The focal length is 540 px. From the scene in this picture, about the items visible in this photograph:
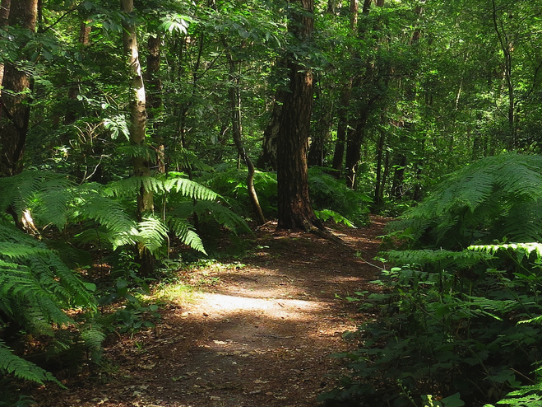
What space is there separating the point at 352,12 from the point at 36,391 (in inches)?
512

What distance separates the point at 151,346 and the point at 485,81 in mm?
11943

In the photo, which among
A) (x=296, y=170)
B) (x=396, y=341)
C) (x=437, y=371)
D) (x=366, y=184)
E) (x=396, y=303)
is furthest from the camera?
(x=366, y=184)

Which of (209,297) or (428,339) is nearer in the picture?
(428,339)

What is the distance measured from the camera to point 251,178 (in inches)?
372

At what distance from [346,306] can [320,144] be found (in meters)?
10.6

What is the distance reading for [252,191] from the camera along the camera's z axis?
9.67m

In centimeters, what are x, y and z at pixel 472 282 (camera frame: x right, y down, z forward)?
(142, 55, 362)

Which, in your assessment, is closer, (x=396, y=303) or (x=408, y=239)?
(x=396, y=303)

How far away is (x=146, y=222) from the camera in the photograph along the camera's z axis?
614 centimetres

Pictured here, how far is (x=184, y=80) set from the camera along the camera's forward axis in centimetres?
791

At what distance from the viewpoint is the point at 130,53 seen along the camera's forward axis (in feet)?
20.9

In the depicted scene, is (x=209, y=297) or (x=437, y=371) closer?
(x=437, y=371)

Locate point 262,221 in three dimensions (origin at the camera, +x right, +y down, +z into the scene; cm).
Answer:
(-9, 35, 996)

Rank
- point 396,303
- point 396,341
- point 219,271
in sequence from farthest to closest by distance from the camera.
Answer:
point 219,271 > point 396,303 > point 396,341

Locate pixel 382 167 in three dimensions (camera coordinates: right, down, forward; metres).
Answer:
(4.42, -1.35, 20.78)

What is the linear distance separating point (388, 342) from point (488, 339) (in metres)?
1.06

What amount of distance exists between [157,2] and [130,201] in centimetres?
242

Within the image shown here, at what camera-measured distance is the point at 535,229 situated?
3226 mm

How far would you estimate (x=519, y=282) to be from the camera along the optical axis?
3053 mm

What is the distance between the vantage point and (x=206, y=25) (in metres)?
6.64

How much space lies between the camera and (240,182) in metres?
10.1

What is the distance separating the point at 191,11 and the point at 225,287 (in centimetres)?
324
